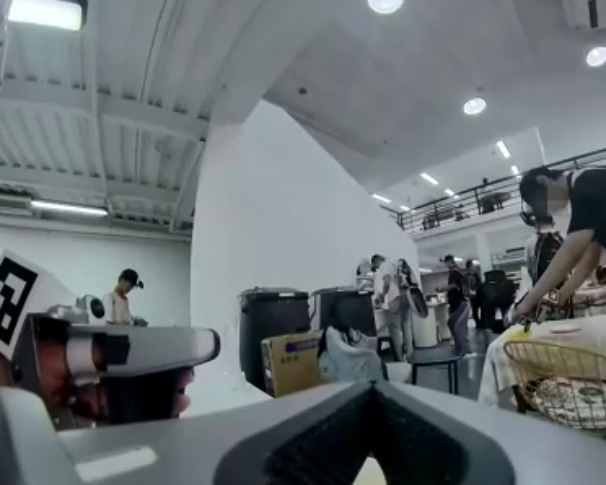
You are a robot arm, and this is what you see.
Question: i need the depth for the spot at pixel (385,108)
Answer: 18.4 feet

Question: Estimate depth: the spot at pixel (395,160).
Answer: 23.6 feet

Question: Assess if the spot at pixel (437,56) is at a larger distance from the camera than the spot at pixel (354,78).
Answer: no

